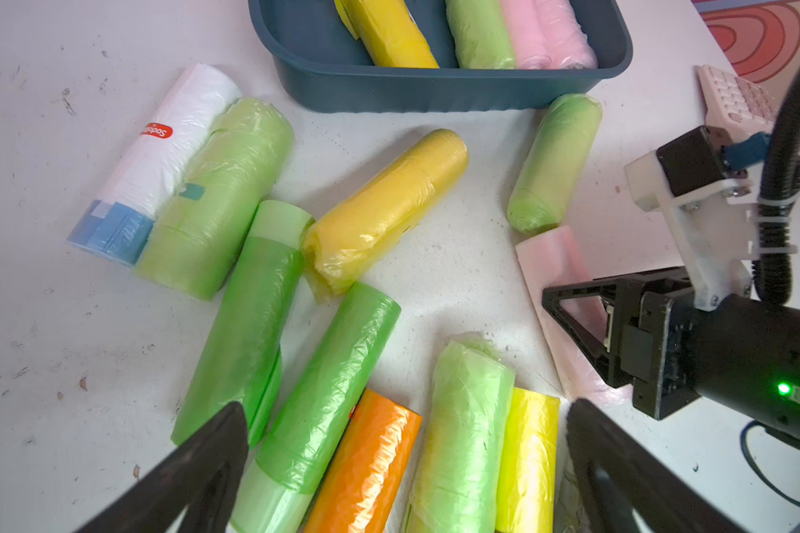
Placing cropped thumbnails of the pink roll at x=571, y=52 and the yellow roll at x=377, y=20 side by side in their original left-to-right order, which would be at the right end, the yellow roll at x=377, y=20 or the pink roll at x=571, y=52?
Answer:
The pink roll
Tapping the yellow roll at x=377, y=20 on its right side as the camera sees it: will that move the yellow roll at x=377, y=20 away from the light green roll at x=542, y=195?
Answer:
Yes
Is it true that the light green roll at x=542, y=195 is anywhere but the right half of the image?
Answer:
No
